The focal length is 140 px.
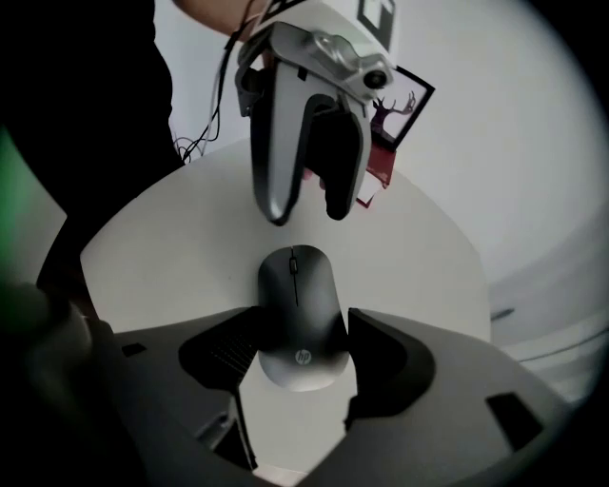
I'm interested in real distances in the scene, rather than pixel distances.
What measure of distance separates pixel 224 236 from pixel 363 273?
163mm

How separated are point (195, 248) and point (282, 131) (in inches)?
5.42

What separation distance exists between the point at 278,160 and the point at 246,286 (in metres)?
0.109

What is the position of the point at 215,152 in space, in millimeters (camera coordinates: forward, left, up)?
(205, 159, 156)

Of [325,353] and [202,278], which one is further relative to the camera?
[202,278]

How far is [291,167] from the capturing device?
6.9 centimetres

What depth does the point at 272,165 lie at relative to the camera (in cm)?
6.3

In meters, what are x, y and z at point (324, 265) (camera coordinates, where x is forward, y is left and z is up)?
(0.122, -0.016, -0.022)

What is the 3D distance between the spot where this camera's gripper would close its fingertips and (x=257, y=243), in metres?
0.078

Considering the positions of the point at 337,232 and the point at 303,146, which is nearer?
the point at 303,146

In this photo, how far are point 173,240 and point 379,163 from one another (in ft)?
1.035

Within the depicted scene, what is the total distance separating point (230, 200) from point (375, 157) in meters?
0.251

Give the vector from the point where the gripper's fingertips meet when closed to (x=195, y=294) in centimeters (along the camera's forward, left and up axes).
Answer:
(0.1, 9.3, 0.4)

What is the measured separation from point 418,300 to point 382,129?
374mm

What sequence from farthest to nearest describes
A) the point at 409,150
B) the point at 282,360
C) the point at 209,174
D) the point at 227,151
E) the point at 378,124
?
the point at 409,150, the point at 378,124, the point at 227,151, the point at 209,174, the point at 282,360

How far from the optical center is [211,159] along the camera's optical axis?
195mm

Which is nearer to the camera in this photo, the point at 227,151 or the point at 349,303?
the point at 349,303

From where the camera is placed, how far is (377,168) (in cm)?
19.8

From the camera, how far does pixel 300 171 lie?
0.073 metres

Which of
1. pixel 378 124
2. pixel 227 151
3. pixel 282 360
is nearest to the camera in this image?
pixel 282 360

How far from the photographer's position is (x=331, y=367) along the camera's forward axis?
65 millimetres

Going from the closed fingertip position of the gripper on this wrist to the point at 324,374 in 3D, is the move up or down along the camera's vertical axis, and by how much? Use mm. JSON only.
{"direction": "down", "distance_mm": 20}

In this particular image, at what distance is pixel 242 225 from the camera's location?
6.08 inches

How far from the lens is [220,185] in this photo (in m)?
0.176

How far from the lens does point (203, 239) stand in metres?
0.135

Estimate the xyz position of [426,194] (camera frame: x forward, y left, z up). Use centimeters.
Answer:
(36.2, -38.2, 14.7)

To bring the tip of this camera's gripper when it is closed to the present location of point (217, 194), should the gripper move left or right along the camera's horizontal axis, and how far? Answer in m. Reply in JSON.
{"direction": "left", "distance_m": 0.109}
